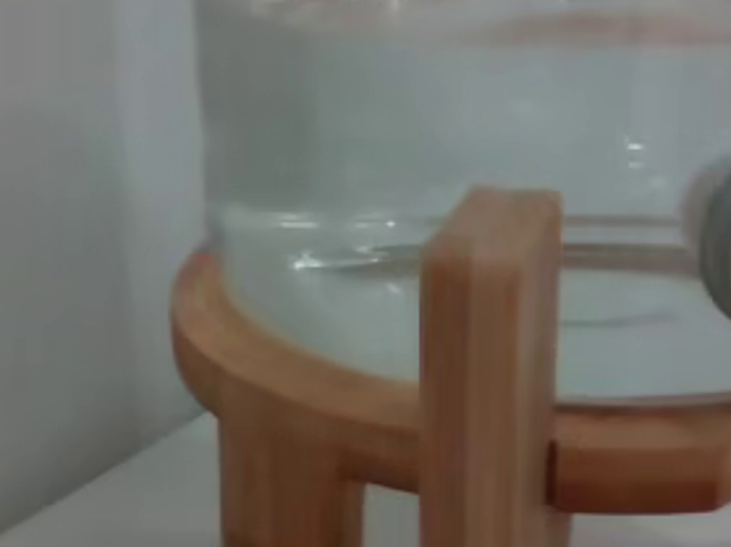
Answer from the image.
**Question:** I want to know how far the spot at (27, 404) is from the camera. Measure in inches. No need to be exact. Number only.
**Answer:** 17

**Question:** From the camera's viewpoint, is the spot at (184, 92) closer in than the spot at (504, 365)? Write 1 for yes and 0 for no.
**Answer:** 0

**Question:** distance from the spot at (297, 425) to the spot at (362, 168)? Measure in inches. No need to be exact. Number only.
**Answer:** 2

**Question:** Estimate depth: the spot at (258, 153). Measure in inches. No need to be exact. Number only.
**Answer:** 11

**Question:** Measure how far the spot at (504, 365) and the spot at (184, 92) are from each other. Measure in inches. No need to be exact. Number only.
**Answer:** 11

**Question:** Find the depth of the spot at (362, 168). Measure in inches. No need to be exact. Number only.
**Answer:** 11

**Question:** What is the true 3D distance from the spot at (27, 404) to the spot at (258, 153)? Measure in inches. No need to be exact. Number only.
**Answer:** 7

